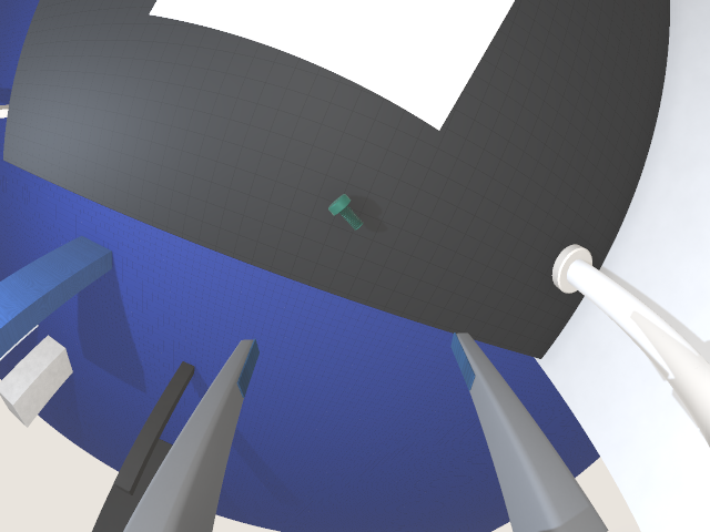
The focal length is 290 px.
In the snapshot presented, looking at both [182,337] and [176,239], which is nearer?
[176,239]

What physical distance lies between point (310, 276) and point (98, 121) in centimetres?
46.6

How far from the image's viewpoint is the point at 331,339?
50.61 inches

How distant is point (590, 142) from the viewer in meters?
0.347

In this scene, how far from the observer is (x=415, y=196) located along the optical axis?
0.388m

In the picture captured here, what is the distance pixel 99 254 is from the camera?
3.326ft

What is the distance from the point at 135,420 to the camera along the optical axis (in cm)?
163.5

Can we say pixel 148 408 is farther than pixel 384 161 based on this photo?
Yes

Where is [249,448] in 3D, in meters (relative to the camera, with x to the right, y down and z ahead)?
(-0.742, 1.279, 1.674)

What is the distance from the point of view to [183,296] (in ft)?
3.901

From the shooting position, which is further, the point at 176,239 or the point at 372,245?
the point at 176,239

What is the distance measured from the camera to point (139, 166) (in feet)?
1.157

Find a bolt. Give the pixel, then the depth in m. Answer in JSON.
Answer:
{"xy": [345, 211], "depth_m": 0.372}

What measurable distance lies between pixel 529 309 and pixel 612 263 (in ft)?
0.676

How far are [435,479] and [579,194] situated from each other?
2.469m

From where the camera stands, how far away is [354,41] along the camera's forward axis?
301mm

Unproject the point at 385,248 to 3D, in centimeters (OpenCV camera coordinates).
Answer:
(4.4, -2.5, 41.7)

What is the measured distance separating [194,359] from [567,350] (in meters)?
1.590
